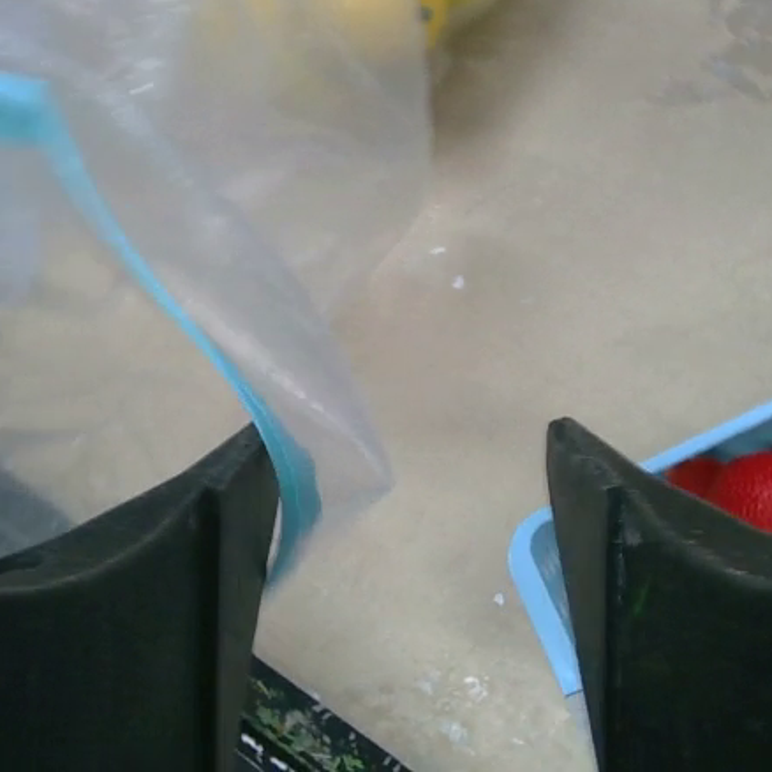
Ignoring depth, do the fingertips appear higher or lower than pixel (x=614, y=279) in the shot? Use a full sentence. The fingertips are lower in the shot.
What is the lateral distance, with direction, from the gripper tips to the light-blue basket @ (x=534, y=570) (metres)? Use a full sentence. The sideways correction needed to align the end effector with the light-blue basket @ (x=534, y=570) is 0.045 metres to the right.
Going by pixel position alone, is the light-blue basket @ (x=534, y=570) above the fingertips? No.
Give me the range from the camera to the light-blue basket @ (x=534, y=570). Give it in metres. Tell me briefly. The scene depth at the light-blue basket @ (x=534, y=570) is 0.264 metres.
